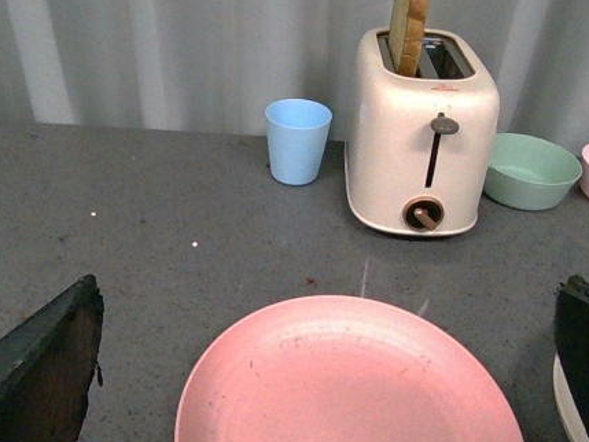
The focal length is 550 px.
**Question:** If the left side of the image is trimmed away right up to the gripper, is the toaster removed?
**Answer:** no

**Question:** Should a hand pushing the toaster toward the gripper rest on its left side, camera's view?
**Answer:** no

